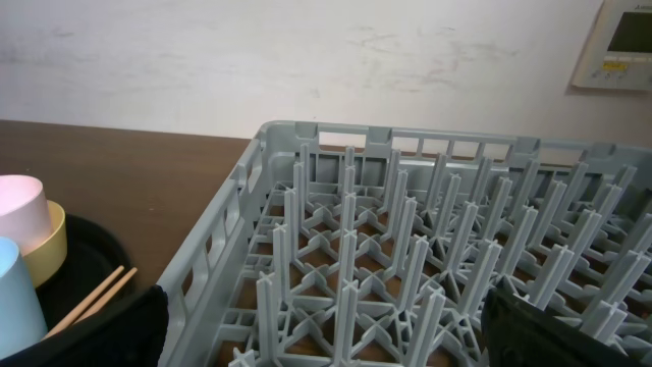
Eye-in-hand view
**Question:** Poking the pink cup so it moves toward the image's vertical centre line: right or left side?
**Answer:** left

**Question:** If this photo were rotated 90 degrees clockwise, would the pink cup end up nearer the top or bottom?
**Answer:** top

